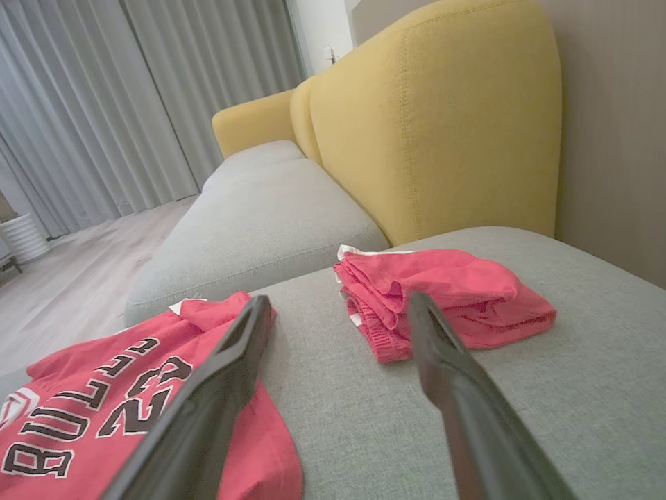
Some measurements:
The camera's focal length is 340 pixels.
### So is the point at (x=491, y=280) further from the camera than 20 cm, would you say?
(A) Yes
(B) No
(A)

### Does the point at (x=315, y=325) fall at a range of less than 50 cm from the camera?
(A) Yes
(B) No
(A)

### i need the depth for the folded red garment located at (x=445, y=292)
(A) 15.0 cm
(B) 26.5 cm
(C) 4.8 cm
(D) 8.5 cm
(B)

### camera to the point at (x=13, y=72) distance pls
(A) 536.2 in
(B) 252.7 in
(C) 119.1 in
(C)

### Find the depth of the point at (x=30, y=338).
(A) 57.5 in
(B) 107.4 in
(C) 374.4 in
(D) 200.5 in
(A)

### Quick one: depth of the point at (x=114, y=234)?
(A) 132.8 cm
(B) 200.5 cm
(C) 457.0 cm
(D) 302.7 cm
(D)

